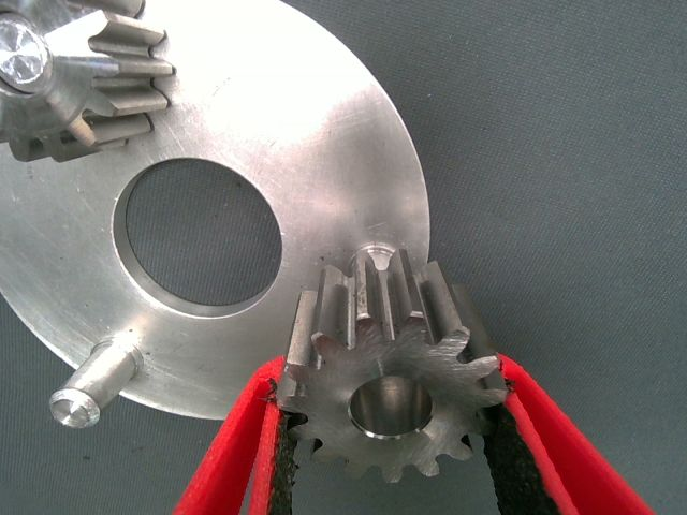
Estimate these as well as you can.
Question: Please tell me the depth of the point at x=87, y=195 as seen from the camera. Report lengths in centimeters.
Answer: Roughly 11.5 centimeters.

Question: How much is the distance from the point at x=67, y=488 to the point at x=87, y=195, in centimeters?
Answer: Just about 13.7 centimeters.

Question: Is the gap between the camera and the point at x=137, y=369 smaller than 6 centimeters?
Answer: No

